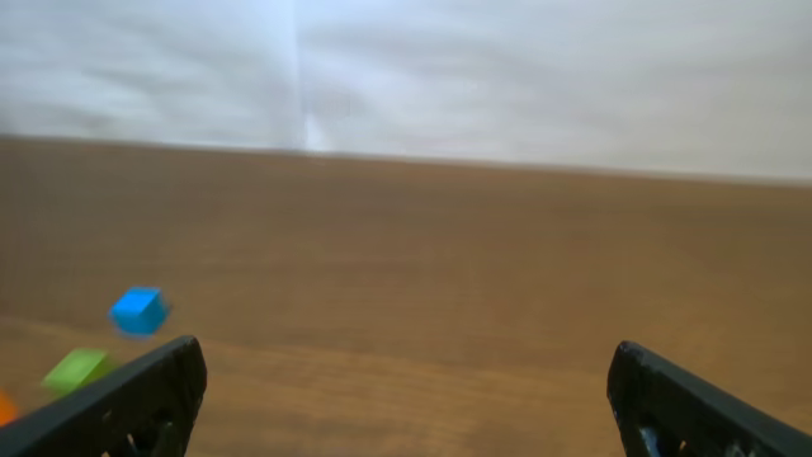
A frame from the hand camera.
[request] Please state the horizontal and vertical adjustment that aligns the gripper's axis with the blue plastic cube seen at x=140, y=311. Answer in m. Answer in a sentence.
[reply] In the tool frame, pointing the fingers straight at the blue plastic cube seen at x=140, y=311 calls for a shift of 0.213 metres left and 0.136 metres down.
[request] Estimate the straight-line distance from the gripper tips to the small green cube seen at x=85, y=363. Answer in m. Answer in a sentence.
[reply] The distance separating the small green cube seen at x=85, y=363 from the fingertips is 0.293 metres.
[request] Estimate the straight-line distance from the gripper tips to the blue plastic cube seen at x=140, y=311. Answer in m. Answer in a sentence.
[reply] The distance separating the blue plastic cube seen at x=140, y=311 from the fingertips is 0.311 metres.
